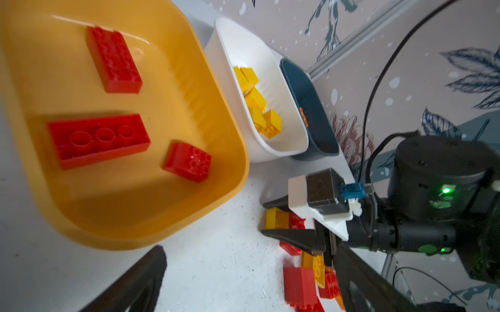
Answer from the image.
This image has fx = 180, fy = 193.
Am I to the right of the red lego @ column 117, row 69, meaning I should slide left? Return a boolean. True
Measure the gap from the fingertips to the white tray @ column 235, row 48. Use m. 0.361
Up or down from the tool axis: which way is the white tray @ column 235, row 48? up
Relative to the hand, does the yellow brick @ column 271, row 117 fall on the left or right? right
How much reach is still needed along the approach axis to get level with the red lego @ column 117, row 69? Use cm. 13.3
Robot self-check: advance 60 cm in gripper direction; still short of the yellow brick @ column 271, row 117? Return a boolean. False
